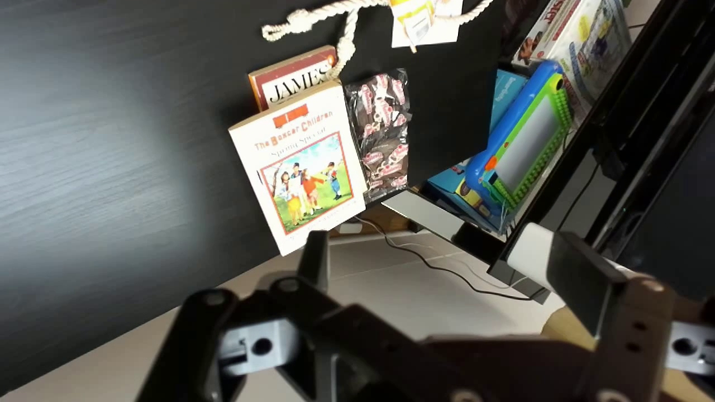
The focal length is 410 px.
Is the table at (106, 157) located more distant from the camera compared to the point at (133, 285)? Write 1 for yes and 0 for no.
0

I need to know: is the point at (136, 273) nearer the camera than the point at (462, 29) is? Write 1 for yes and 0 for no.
1

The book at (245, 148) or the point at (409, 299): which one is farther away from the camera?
the point at (409, 299)

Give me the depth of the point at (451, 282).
44 inches

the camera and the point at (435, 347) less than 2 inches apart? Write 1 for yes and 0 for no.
0

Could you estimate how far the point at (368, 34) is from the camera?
20 inches

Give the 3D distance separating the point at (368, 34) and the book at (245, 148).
9 inches

